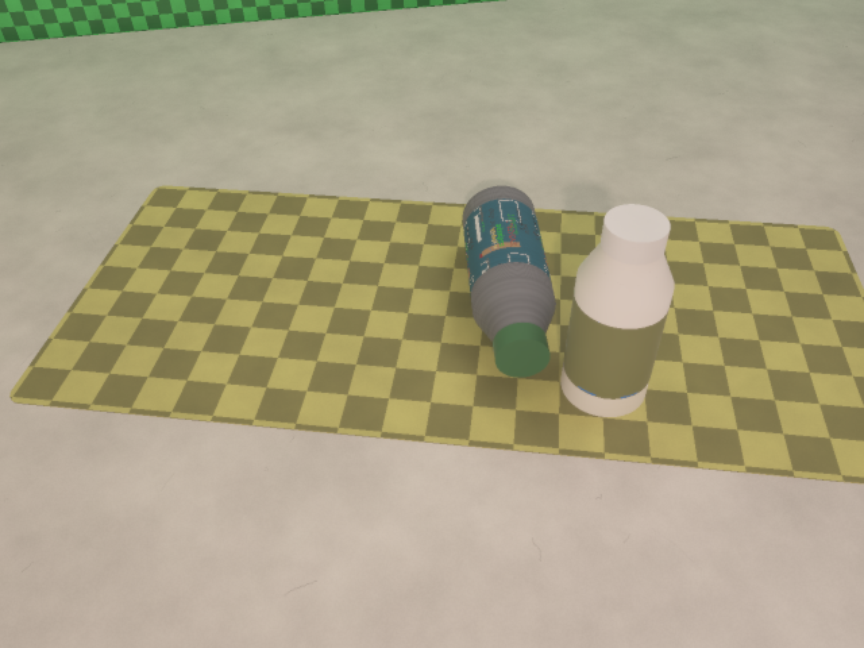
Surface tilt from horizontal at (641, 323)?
90 deg
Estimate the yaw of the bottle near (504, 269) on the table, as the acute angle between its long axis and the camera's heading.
1 deg
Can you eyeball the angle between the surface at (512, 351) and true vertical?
0 deg
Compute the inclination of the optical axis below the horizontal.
44 deg
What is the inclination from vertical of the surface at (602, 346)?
0 deg
